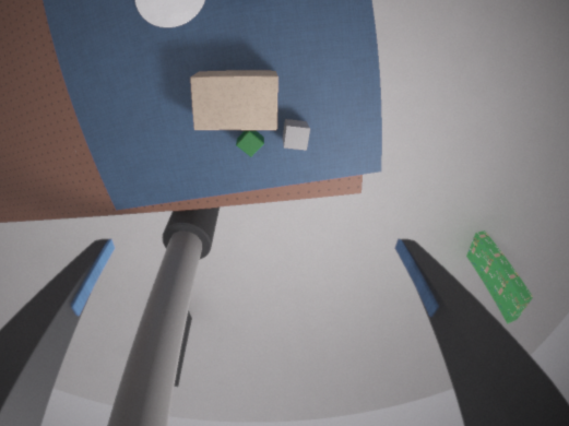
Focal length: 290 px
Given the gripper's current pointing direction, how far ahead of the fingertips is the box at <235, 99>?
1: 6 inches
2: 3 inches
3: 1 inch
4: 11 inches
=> 4: 11 inches
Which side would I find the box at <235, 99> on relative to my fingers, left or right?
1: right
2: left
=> 2: left
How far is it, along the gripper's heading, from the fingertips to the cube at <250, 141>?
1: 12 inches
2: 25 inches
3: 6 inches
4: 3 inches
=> 1: 12 inches
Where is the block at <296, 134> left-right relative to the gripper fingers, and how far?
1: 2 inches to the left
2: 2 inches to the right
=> 2: 2 inches to the right
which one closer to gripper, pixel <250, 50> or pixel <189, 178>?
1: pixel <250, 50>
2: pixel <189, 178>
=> 1: pixel <250, 50>
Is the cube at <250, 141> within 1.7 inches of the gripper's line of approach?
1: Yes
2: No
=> 2: No
